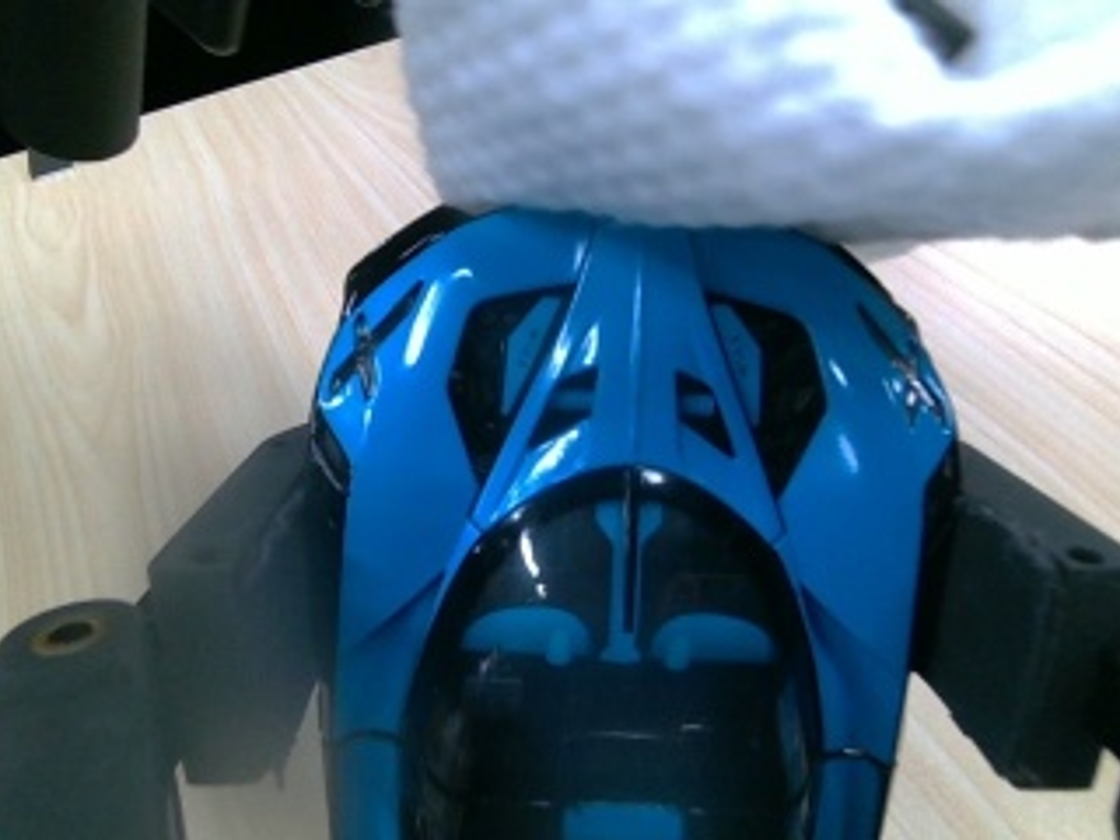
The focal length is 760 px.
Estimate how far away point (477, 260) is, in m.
0.070
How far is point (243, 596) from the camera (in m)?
0.064
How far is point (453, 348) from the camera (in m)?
0.070
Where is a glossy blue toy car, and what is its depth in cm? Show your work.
Pixel: (635, 414)
Opposite edges: (344, 525), (925, 525)
Span in the image = 925 - 344 = 581 px
Physical span ~ 5.5 cm
Distance from the camera = focal length * physical span / span in the image = 760 * 5.5 / 581 = 7.2 cm
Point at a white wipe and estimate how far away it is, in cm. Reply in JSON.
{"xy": [673, 113], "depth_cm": 7.1}
